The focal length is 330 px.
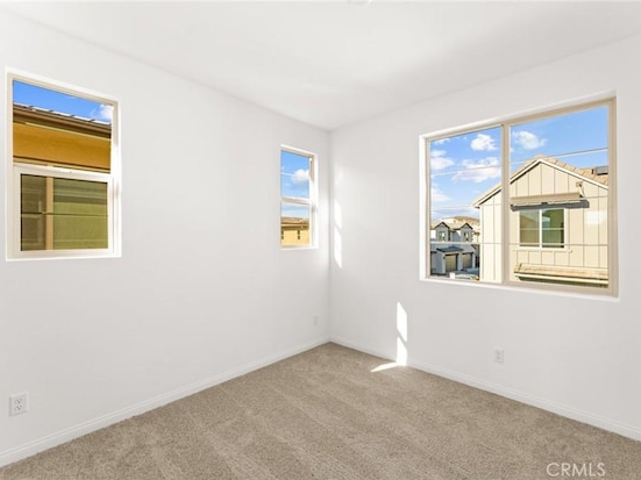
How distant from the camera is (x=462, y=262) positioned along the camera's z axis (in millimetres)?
3268

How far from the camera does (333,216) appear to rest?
430cm

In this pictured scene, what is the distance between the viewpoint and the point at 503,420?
2.40 meters

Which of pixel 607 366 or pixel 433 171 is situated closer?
pixel 607 366

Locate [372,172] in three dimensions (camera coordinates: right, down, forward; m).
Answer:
(0.61, -0.78, 3.82)

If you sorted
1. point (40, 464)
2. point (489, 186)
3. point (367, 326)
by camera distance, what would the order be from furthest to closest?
point (367, 326), point (489, 186), point (40, 464)

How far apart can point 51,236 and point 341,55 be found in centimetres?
240

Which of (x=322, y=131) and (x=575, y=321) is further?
(x=322, y=131)

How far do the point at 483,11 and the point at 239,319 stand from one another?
10.3 feet

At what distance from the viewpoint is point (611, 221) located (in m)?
2.37

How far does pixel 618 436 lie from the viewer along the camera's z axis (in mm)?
2160

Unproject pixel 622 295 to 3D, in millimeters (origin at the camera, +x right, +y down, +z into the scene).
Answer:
(2103, 388, 2204)

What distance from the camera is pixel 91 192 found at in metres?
2.54

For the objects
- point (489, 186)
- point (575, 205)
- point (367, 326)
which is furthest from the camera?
point (367, 326)

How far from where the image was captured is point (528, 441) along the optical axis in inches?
84.5

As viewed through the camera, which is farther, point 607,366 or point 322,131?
point 322,131

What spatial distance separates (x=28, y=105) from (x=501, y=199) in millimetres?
3631

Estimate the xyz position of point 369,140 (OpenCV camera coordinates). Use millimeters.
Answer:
(575, -1159, 3853)

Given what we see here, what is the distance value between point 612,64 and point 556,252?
4.60 feet

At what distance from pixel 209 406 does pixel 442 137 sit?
3.26 metres

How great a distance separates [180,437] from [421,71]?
3.29 meters

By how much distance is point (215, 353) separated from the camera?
3.16m

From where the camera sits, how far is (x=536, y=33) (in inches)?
85.5
